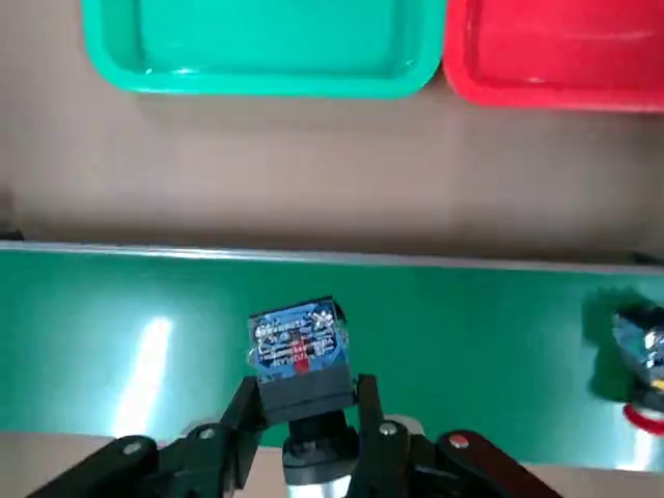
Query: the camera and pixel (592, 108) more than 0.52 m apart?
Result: Nope
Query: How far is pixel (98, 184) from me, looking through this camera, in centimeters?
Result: About 35.1 cm
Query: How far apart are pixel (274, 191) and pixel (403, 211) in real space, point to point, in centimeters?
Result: About 11.0 cm
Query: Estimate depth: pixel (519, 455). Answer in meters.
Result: About 0.296 m
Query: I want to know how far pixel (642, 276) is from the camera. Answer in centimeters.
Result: About 27.1 cm
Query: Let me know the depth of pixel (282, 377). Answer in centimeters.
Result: About 13.4 cm
